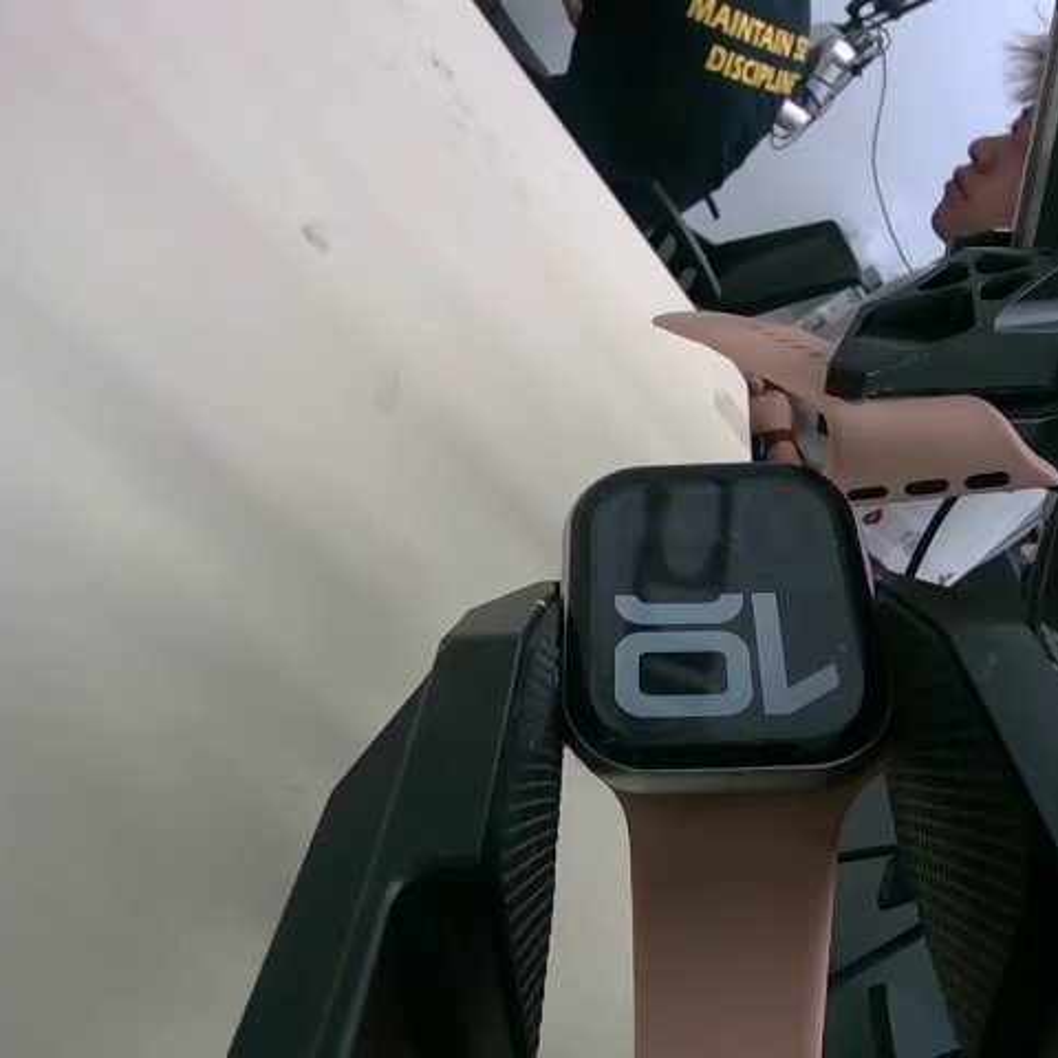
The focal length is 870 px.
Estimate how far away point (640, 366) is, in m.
0.444
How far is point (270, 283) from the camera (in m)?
0.219
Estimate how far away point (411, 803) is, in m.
0.062
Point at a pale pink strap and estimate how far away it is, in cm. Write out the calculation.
Pixel: (730, 871)
Edge pixels: (635, 929), (829, 920)
Apparent span = √((829 − 635)² + (929 − 920)²) = 194 px
Real span ≈ 2.1 cm
Distance = focal length × real span / apparent span = 870 × 2.1 / 194 = 9.4 cm
